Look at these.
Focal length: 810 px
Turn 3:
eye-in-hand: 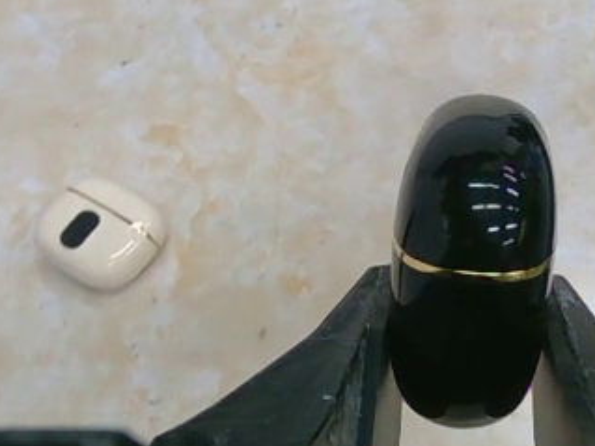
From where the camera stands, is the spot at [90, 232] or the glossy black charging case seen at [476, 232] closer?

the glossy black charging case seen at [476, 232]

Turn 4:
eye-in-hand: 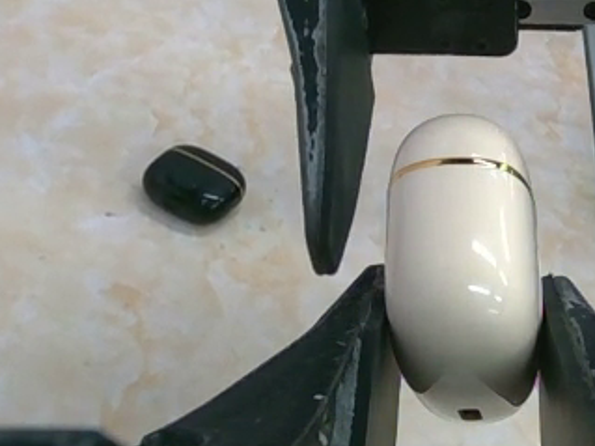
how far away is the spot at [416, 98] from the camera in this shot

0.602 m

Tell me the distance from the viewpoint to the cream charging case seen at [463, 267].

0.107 m

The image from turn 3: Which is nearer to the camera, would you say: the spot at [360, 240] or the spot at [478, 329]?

the spot at [478, 329]

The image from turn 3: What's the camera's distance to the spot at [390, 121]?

0.399 m

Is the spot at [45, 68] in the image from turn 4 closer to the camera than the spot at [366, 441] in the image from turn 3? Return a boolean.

false

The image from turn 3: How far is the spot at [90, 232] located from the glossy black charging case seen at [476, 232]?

0.293 m

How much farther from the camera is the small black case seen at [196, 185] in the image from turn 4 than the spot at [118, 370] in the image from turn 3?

0.114 m

